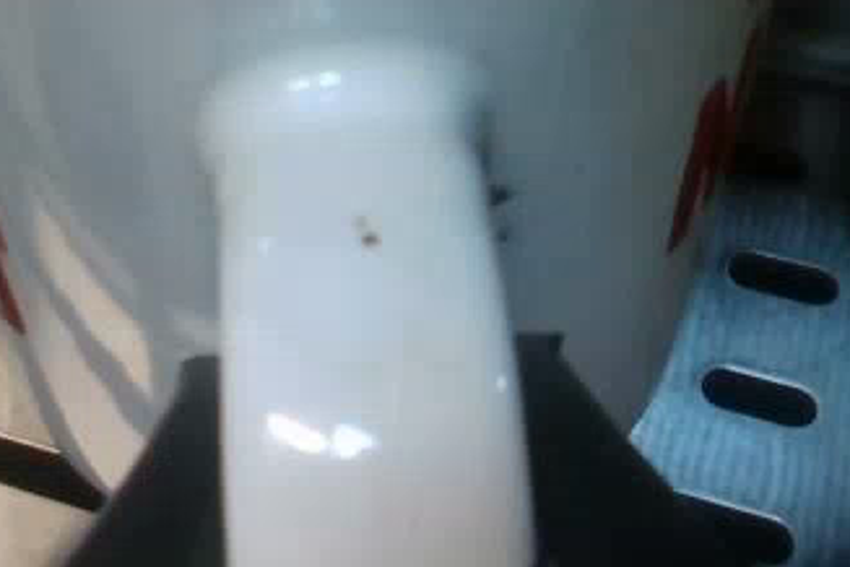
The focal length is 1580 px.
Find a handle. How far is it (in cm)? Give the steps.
Position in the image: (378, 487)
Edges: (224, 382), (513, 365)
Apparent span = √((513 − 224)² + (382 − 365)²) = 289 px
Actual span ≈ 1.6 cm
Distance from the camera = focal length × actual span / apparent span = 1580 × 1.6 / 289 = 8.7 cm
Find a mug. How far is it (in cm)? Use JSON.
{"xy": [331, 136], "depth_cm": 9.4}
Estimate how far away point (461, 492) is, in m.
0.081
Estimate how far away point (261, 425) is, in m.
0.082
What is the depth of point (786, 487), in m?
0.170
